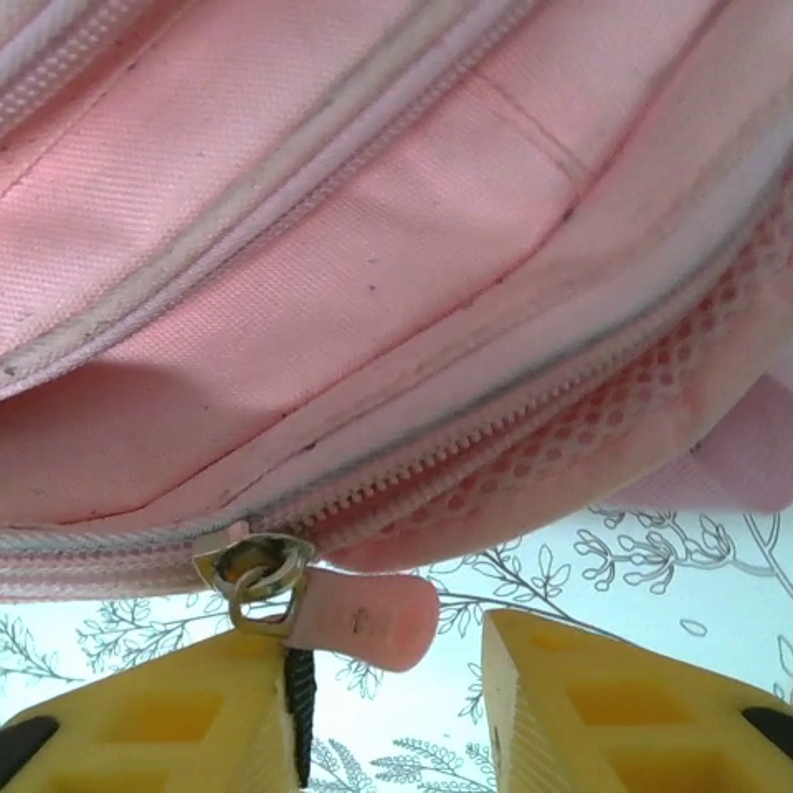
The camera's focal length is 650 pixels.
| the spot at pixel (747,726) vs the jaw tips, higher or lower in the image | lower |
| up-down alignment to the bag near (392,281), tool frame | up 1.8 inches |
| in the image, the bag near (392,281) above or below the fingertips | above |
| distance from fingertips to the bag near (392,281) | 2.1 inches |
